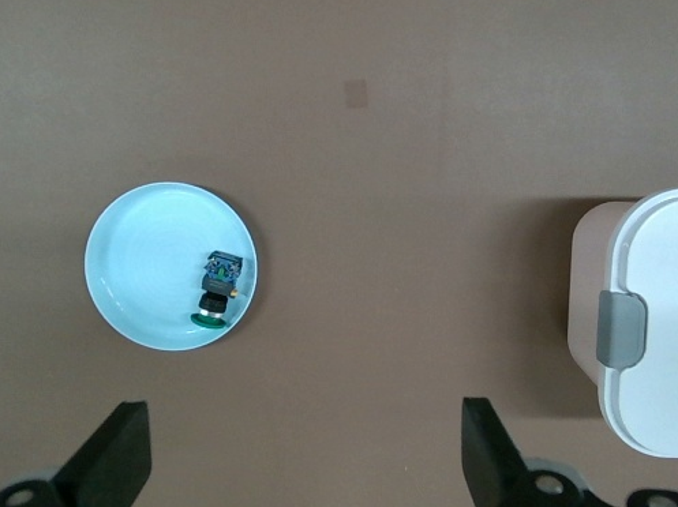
Distance of the light blue plate at (141, 265) from the lens? [centimetres]
Answer:
57.7 cm.
Can you estimate how wide the light blue plate at (141, 265) actually is? [centimetres]
Answer:
18.3 cm.
What's the depth of the green cap at (218, 285) in this frame? [centimetres]
Answer:
55.5 cm.
